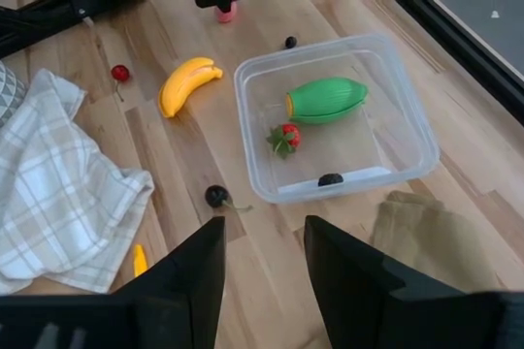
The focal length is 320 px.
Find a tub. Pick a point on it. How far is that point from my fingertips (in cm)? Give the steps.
Where the fingertips would meet: at (269, 228), depth ≈ 10.9 cm
Tub: at (349, 147), depth ≈ 35.9 cm
Ahead = object depth - fingertip depth = 35.9 - 10.9 = 25.0 cm
Right of the fingertips ≈ 11.6 cm
Down from the fingertips ≈ -4.9 cm
Total distance = √(ahead² + right² + down²) = √(25.0² + 11.6² + (-4.9)²) = 28.0 cm
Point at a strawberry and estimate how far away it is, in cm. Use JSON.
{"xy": [285, 138], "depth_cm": 34.1}
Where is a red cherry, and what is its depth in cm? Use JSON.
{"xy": [121, 73], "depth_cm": 44.2}
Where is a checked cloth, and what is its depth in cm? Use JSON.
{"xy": [39, 203], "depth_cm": 33.7}
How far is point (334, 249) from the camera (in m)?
0.078
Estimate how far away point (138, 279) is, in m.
0.064
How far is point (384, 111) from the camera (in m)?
0.369
